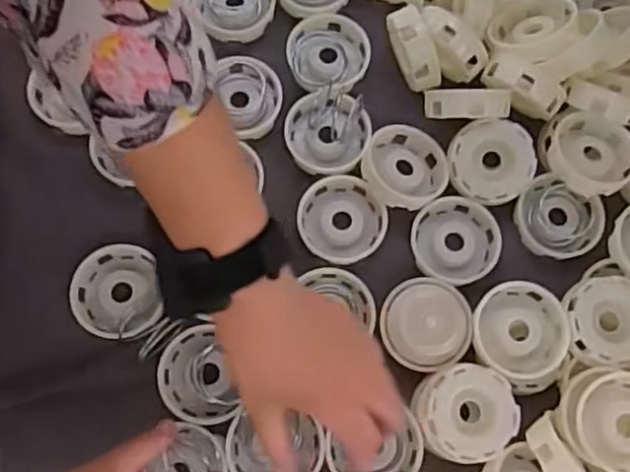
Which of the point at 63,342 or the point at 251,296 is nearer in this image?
the point at 251,296

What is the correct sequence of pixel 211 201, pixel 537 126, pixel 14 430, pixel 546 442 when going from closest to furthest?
pixel 211 201
pixel 546 442
pixel 14 430
pixel 537 126

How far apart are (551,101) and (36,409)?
43.7 centimetres

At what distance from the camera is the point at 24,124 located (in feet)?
1.734

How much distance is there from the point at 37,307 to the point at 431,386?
0.290 metres

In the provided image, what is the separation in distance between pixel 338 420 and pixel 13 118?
1.132 feet

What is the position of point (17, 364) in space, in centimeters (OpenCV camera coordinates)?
(-21.2, 9.1, 49.6)

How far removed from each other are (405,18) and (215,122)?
239mm

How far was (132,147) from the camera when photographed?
33.0 cm

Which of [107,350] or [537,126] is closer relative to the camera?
[107,350]

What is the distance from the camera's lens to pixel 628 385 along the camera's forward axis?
0.455m

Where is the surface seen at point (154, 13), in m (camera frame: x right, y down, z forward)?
(-0.072, -0.100, 0.306)

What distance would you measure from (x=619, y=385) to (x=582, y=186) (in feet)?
0.481

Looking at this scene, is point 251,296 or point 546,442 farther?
point 546,442

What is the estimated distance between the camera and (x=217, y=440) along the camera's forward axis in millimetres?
463

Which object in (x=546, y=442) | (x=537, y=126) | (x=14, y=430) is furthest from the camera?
(x=537, y=126)

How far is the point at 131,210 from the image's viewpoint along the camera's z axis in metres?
0.515

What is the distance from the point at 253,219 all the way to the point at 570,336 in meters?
0.249

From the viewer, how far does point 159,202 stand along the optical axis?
13.64 inches

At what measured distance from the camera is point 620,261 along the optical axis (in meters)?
0.502

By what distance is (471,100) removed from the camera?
1.634 ft

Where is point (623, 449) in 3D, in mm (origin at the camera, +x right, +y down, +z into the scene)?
(200, 138, 432)

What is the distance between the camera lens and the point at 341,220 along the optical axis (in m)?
0.518
